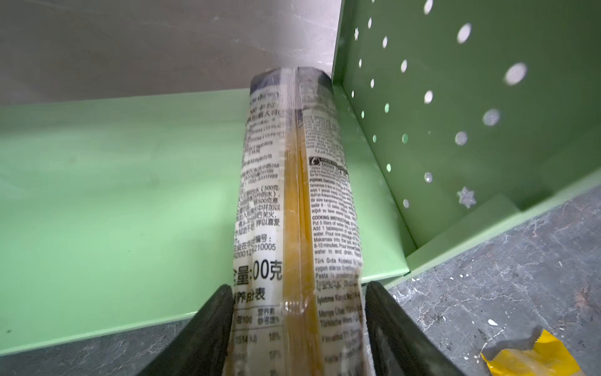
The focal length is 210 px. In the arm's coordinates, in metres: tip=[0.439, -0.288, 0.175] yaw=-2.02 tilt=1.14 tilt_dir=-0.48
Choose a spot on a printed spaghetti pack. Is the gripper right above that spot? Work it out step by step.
Printed spaghetti pack: pixel (292, 195)
Spot straight below the gripper: (300, 298)
Error right in the picture ≈ -0.005 m
Error up in the picture ≈ 0.049 m
Picture right, in the arm's axes = (cos(yaw), sin(yaw)) = (cos(-2.02), sin(-2.02)) = (-0.434, -0.901)
Picture up, in the arm's axes = (-sin(yaw), cos(yaw)) = (0.901, -0.434)
Move = error right · picture right + error up · picture up = -0.005 · (-0.434, -0.901) + 0.049 · (0.901, -0.434) = (0.046, -0.017) m
New position = tip + move = (0.439, -0.288) + (0.046, -0.017) = (0.485, -0.305) m
Length of the move = √(0.046² + (-0.017)²) = 0.049 m
Lined up (within 0.02 m)? 0.049 ≥ 0.02, so no
